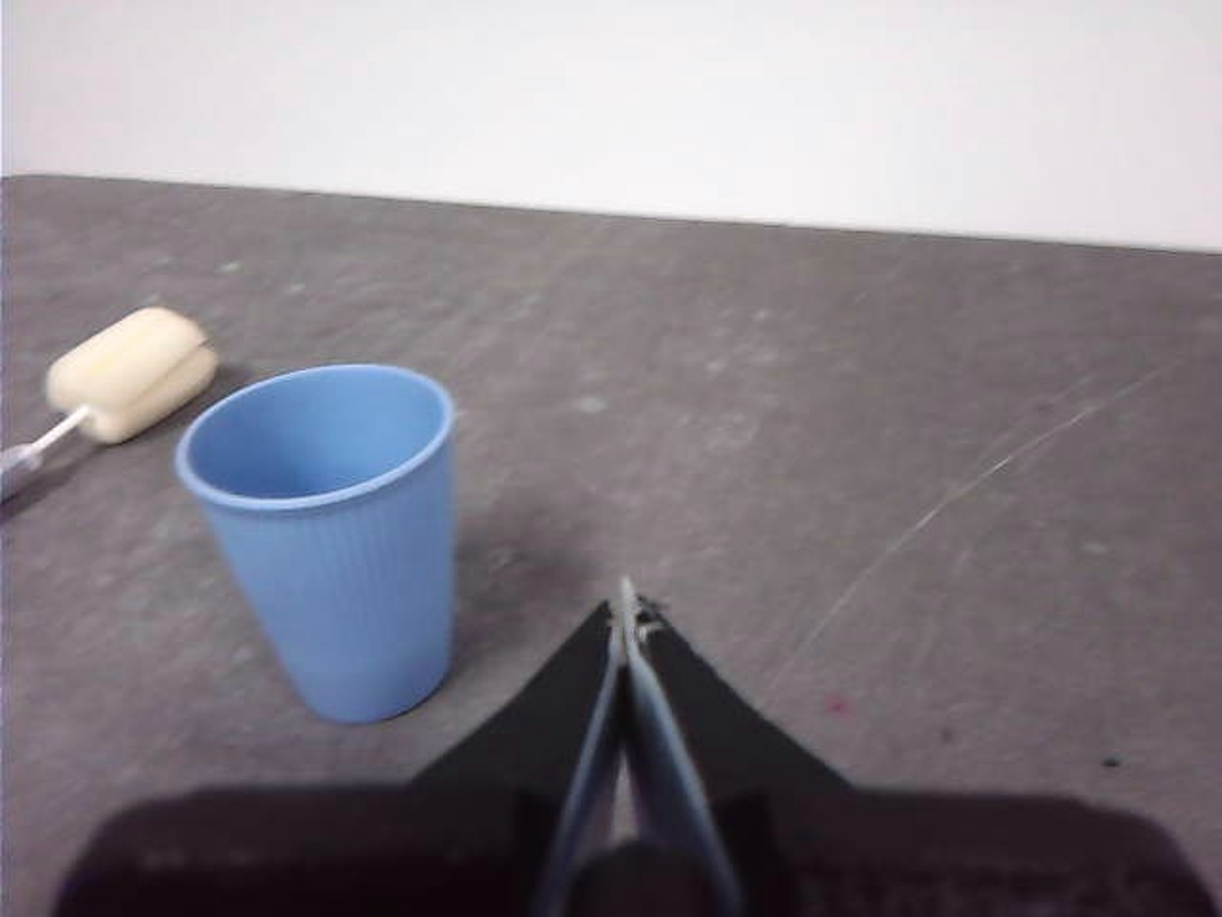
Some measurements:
Q1. 4 centimeters: is the cup wider than that?
(A) Yes
(B) No
A1. A

Q2. Do you think the cup or the pale curved scratch is closer to the camera?
(A) the cup
(B) the pale curved scratch
A2. A

Q3. how long is the thing, the cup
(A) 12 centimeters
(B) 19 centimeters
A3. A

